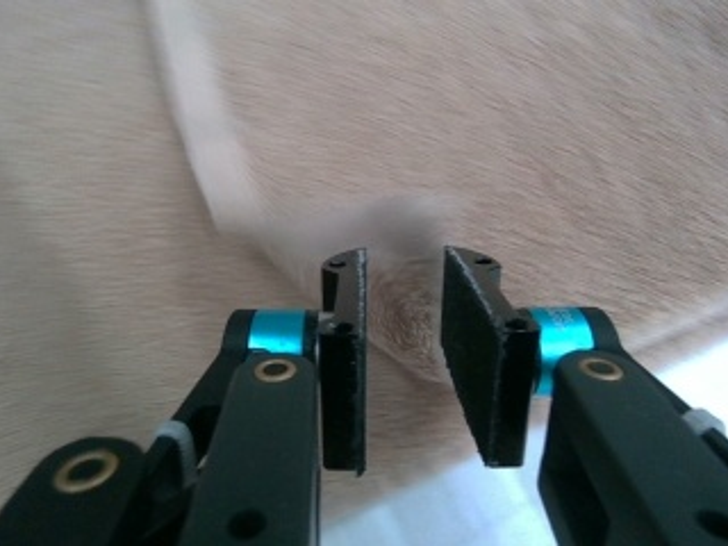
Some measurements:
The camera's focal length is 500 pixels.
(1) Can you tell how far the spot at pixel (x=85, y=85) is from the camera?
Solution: 213 millimetres
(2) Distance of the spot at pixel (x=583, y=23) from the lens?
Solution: 215 millimetres
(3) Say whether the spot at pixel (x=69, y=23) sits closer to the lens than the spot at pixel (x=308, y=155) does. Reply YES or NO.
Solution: NO
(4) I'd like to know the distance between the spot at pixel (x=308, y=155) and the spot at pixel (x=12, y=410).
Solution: 125 millimetres
